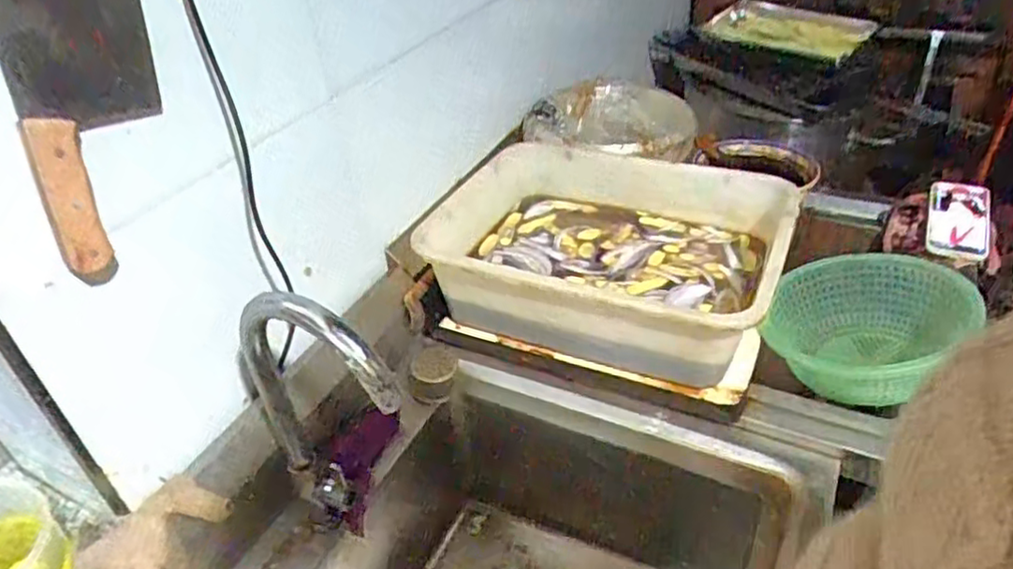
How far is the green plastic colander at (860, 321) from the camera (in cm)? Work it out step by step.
Edges: (760, 325), (984, 325)
Actual span ≈ 29.3 cm
Apparent span = 984 − 760 = 224 px
Focal length ≈ 690 px
Depth = focal length × actual span / apparent span = 690 × 29.3 / 224 = 90.3 cm
